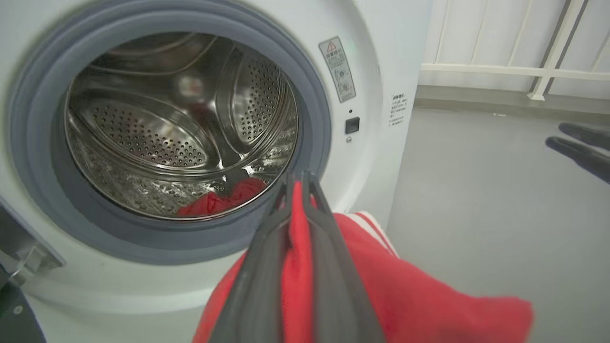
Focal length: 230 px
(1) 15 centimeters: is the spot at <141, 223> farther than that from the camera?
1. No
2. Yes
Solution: 2
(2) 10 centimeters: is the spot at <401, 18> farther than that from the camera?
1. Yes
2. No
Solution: 1
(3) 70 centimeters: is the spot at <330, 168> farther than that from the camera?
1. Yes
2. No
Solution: 2
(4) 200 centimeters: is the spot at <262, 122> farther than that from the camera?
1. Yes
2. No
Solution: 2
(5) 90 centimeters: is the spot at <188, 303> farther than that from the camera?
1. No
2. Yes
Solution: 1
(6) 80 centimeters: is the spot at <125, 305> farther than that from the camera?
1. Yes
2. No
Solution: 2
